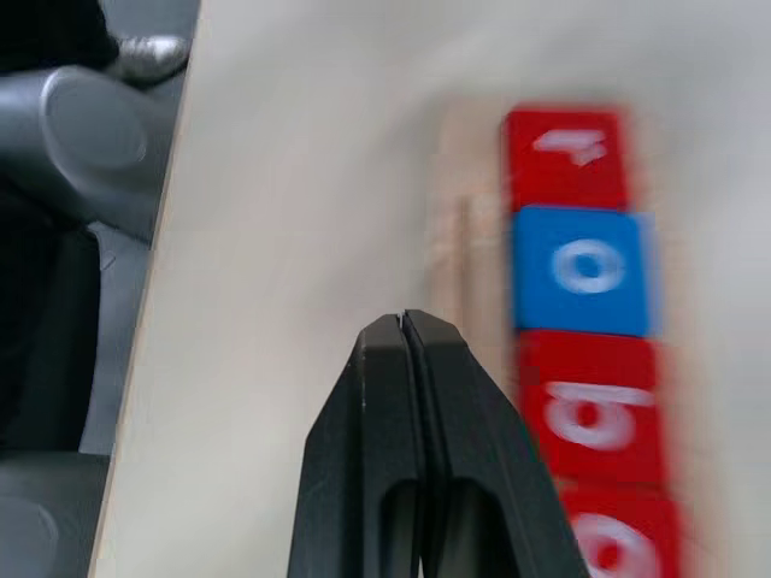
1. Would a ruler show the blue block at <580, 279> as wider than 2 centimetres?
Yep.
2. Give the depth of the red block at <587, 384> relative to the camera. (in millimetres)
Roughly 105 millimetres.
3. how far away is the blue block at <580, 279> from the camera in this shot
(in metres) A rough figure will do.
Roughly 0.11 metres.
